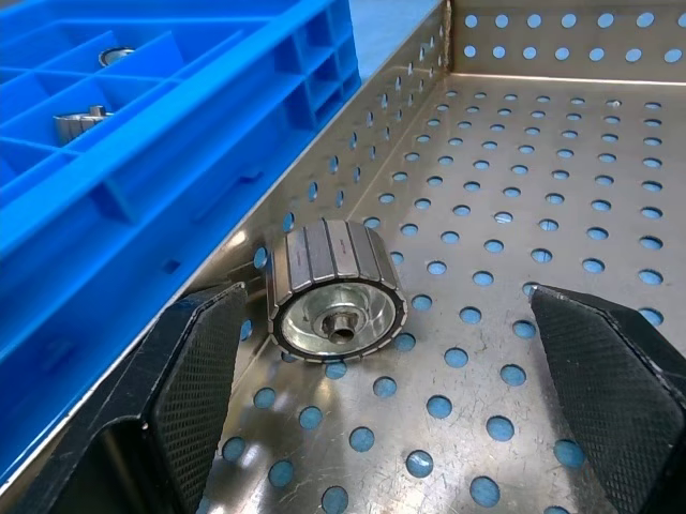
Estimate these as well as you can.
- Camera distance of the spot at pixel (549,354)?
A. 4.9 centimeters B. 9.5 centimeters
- B. 9.5 centimeters
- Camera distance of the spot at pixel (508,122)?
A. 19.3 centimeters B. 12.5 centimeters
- A. 19.3 centimeters
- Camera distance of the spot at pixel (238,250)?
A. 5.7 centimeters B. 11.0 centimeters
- B. 11.0 centimeters
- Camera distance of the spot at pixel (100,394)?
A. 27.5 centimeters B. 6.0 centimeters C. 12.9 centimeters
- B. 6.0 centimeters
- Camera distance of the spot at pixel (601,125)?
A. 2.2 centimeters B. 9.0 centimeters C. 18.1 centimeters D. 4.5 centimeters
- C. 18.1 centimeters
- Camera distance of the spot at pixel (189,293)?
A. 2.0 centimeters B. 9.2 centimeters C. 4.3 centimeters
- B. 9.2 centimeters
